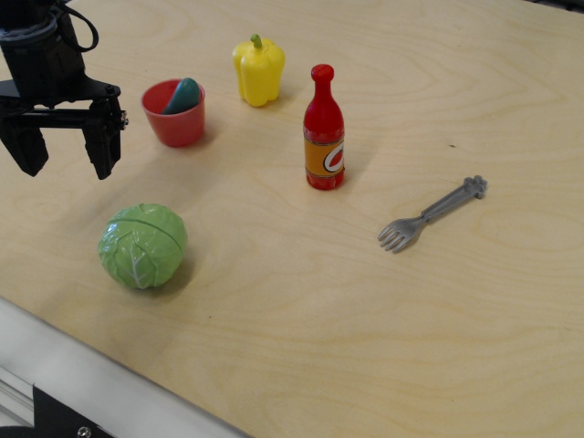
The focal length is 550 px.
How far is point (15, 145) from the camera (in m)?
0.391
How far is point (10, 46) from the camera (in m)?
0.341
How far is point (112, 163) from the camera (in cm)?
41.2
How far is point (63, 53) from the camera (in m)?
0.366
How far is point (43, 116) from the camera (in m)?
0.382
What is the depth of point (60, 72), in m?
0.364
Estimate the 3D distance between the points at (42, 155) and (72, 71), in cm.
7.7
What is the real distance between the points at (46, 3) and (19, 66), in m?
0.044
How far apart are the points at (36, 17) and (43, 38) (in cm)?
1.2
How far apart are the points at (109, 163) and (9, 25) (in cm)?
10.7
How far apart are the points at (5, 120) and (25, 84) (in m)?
0.036
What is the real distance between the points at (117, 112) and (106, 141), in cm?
2.2
